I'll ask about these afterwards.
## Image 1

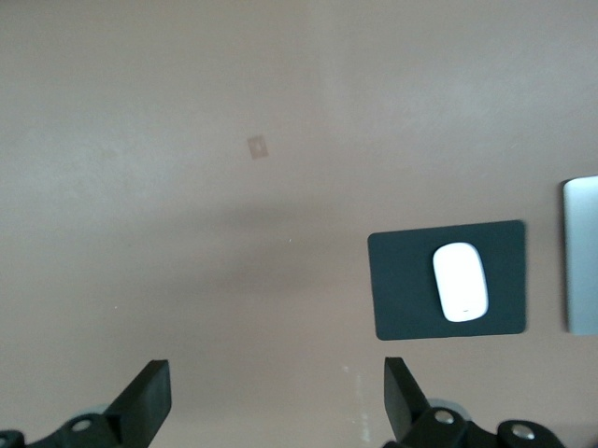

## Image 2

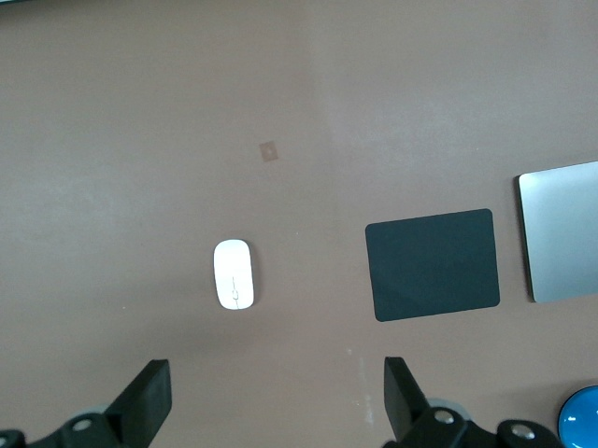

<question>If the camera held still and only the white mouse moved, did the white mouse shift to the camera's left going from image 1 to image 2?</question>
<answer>yes</answer>
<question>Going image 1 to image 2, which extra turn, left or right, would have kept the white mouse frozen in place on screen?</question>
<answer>left</answer>
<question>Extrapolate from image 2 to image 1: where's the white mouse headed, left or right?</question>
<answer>right</answer>
